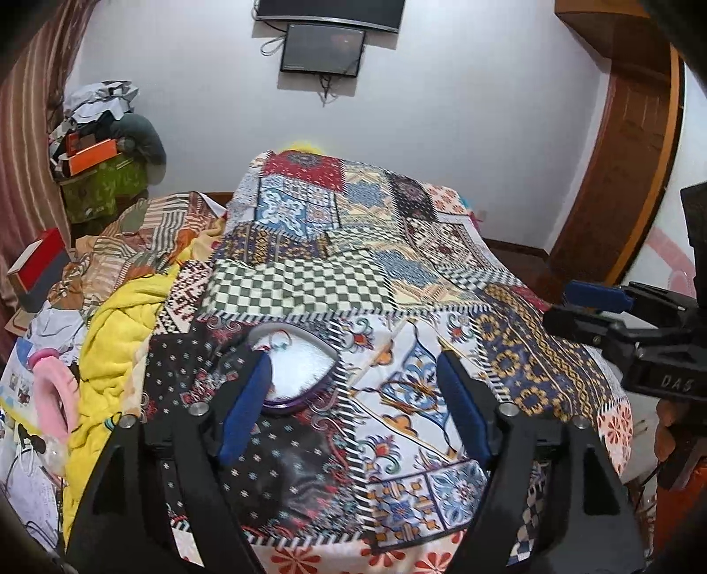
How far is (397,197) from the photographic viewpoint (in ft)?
2.544

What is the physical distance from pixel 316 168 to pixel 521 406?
2.485ft

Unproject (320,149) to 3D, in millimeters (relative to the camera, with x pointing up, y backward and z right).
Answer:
(757, -1387, -192)

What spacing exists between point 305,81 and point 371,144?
20.63 inches

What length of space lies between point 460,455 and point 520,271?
1951mm

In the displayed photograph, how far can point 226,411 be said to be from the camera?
0.233ft

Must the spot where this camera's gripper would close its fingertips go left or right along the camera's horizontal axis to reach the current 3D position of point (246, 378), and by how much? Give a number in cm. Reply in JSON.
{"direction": "left", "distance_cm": 3.9}

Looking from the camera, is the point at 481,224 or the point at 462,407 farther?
the point at 481,224

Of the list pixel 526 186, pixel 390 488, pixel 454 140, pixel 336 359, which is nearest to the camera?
pixel 390 488

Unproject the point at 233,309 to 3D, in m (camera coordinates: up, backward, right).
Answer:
(-0.032, -0.320, -0.154)

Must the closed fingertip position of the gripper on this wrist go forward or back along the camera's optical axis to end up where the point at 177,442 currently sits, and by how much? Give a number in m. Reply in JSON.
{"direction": "back", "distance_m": 0.078}

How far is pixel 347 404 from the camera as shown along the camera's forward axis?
26.1cm

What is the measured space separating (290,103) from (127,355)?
4.571ft

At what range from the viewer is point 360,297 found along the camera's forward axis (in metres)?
0.358

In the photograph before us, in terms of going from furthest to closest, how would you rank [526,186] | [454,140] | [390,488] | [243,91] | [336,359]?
[526,186]
[454,140]
[243,91]
[336,359]
[390,488]

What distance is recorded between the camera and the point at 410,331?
331mm

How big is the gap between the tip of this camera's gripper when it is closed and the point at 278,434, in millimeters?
155

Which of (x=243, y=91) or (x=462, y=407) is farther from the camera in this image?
(x=243, y=91)

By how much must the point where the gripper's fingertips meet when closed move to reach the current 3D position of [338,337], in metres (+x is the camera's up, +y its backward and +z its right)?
(-0.028, -0.192, -0.019)

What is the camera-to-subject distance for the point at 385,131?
1348mm

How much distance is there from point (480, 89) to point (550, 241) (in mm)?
1469

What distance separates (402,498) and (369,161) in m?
1.571

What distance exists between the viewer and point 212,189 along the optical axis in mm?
1432

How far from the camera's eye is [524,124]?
1300 mm

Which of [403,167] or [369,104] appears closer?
[369,104]

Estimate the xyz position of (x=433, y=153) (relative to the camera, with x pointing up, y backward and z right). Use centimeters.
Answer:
(78.7, -145.3, 47.5)

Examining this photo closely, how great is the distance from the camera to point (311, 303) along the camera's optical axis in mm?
343
